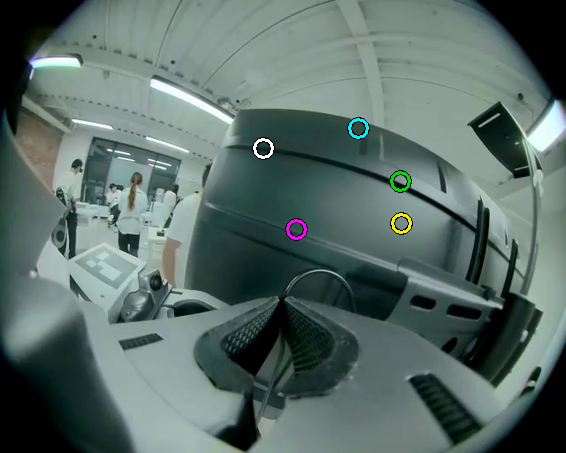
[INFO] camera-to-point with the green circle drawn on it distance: 14.3 cm
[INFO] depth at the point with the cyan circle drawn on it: 17.2 cm
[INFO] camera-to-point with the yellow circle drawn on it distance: 14.4 cm
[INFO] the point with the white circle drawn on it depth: 19.2 cm
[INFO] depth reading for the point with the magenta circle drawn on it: 17.5 cm
